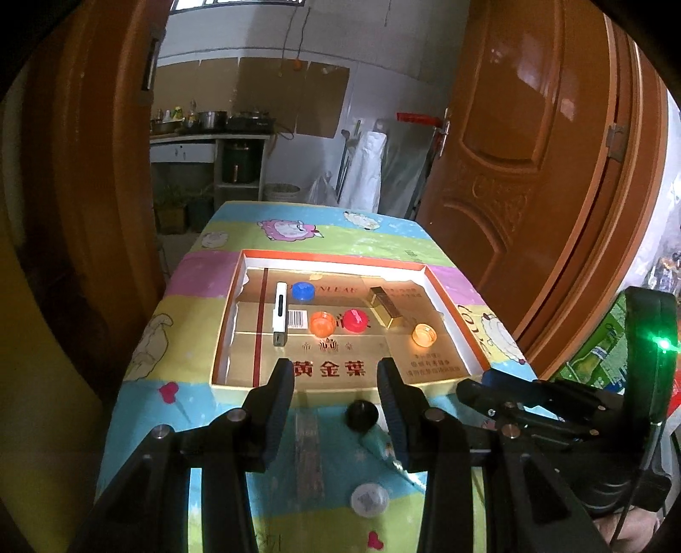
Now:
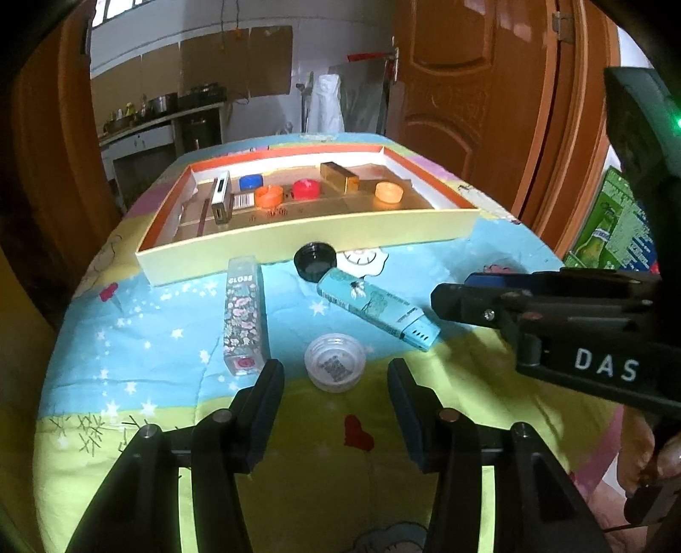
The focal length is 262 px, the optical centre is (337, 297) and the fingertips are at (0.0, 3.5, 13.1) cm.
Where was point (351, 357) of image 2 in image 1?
[380, 498]
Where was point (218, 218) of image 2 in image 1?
[277, 342]
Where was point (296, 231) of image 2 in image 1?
[350, 395]
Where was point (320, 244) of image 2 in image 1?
[367, 404]
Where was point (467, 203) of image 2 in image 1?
[486, 357]
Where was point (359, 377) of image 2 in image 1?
[383, 510]
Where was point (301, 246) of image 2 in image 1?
[352, 402]
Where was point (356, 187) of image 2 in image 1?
[397, 325]
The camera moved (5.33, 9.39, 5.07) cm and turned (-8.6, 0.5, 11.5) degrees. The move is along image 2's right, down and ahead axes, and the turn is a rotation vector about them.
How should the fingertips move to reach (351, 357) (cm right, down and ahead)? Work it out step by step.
Same point in image 1: (380, 498)
Lens distortion: too large to triangulate
Depth: about 13.2 cm
Right of the camera = (x - centre x) * depth / focal length = (351 - 337) * 13.2 / 262 = 0.7 cm
Down from the camera = (y - centre y) * depth / focal length = (357 - 297) * 13.2 / 262 = 3.0 cm
Offset = (right, down, depth) - fingertips = (0.7, 3.0, 13.2) - (0.0, 3.5, 13.1) = (0.7, -0.5, 0.1) cm
Would closing now pinch that exact spot? yes
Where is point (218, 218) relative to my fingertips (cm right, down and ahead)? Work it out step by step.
Same point in image 1: (277, 342)
Lens distortion: too large to triangulate
Depth: about 22.2 cm
Right of the camera: about -11.3 cm
Down from the camera: about -7.5 cm
Offset = (right, down, depth) - fingertips = (-11.3, -7.5, 22.2) - (0.0, 3.5, 13.1) = (-11.3, -11.0, 9.1) cm
Would closing now pinch that exact spot? no
